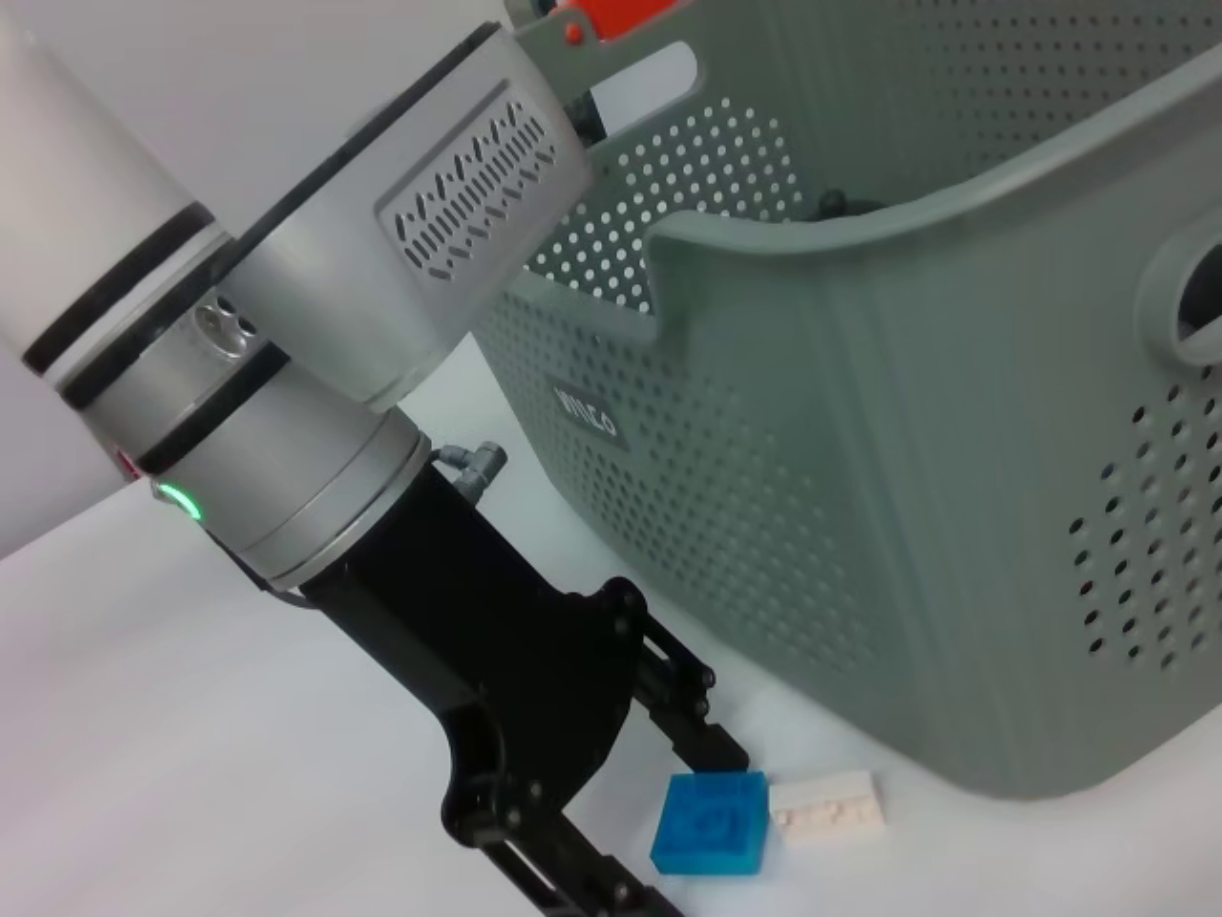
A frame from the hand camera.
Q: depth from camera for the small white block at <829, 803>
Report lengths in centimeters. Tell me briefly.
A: The small white block at <829, 803> sits 34.5 centimeters from the camera.
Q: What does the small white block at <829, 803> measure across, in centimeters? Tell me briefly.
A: The true width of the small white block at <829, 803> is 1.6 centimeters.
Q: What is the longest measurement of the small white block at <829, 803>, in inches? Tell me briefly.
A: The object referred to as the small white block at <829, 803> is roughly 1.3 inches long.
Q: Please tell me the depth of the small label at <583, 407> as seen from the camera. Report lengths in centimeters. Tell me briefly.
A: The small label at <583, 407> sits 39.8 centimeters from the camera.
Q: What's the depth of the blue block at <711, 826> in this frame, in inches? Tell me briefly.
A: The distance from the camera to the blue block at <711, 826> is 14.0 inches.
